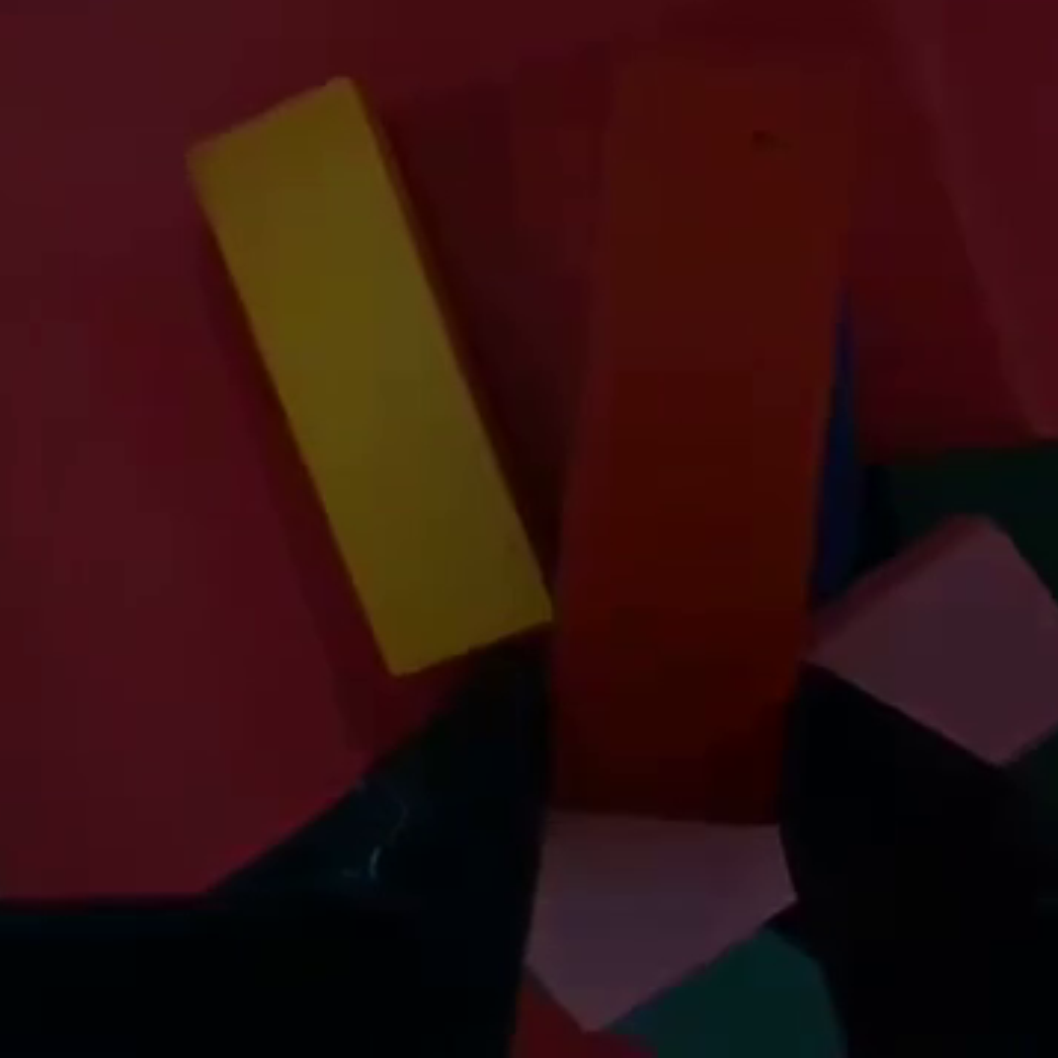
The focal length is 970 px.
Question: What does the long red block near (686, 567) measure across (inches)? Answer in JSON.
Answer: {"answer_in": 0.9}

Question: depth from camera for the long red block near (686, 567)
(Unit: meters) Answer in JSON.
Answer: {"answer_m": 0.094}

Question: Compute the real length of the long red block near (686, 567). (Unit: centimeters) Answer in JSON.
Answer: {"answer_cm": 7.2}

